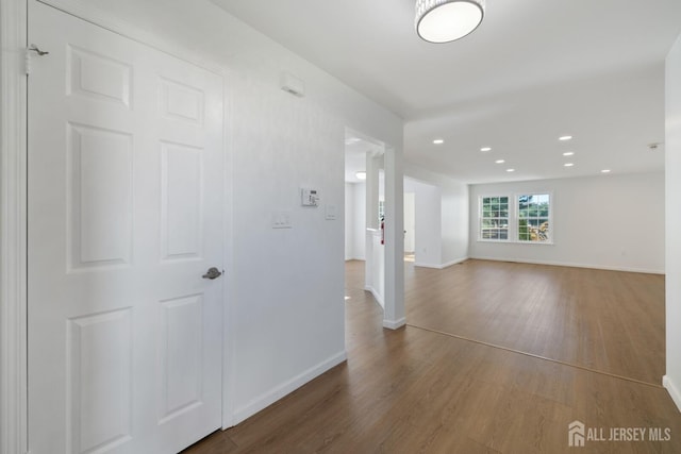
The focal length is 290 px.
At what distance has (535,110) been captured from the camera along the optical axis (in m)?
3.18

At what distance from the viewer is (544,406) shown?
1.98 m

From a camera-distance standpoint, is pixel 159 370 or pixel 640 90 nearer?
pixel 159 370

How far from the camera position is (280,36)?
1.95 meters

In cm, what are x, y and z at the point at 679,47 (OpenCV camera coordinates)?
(222, -118, 189)

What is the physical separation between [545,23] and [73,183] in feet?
8.71

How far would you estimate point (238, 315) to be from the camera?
1786 millimetres

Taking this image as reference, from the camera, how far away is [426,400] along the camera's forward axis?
2.05m

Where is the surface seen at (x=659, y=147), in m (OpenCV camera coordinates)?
(5.11, -1.28, 4.63)

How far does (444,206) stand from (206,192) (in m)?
7.23

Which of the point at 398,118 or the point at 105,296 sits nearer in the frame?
the point at 105,296

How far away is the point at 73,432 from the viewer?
1209 millimetres

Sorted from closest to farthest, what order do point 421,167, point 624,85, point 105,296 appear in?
point 105,296 → point 624,85 → point 421,167

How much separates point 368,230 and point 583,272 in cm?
582

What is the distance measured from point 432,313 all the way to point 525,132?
279 cm

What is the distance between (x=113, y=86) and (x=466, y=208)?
952 cm

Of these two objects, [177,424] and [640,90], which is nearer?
[177,424]

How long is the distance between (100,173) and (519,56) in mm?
2740

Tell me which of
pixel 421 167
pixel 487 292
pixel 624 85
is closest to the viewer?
pixel 624 85

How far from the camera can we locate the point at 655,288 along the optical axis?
5.45 metres

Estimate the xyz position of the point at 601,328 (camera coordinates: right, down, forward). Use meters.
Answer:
(3.11, 1.20, 3.44)

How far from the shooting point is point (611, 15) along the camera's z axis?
1701 mm

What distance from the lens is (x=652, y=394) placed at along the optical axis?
2.11m
